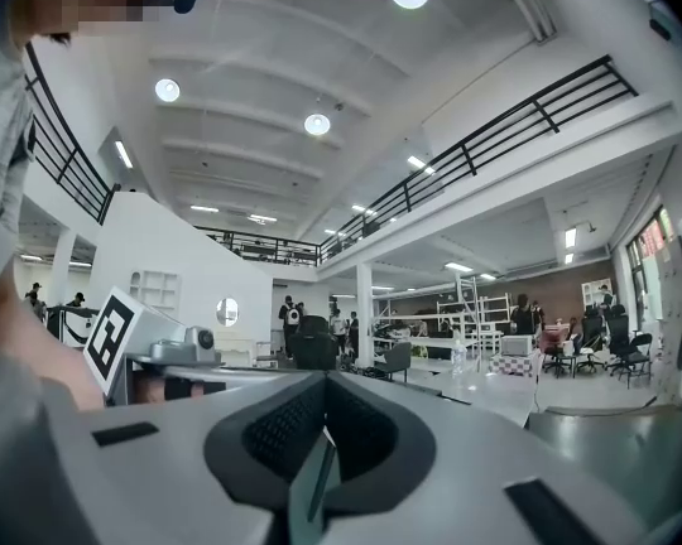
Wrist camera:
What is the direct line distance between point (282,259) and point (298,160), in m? 3.30
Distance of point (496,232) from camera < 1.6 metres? Nope
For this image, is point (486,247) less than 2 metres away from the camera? Nope
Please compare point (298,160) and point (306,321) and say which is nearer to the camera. point (306,321)
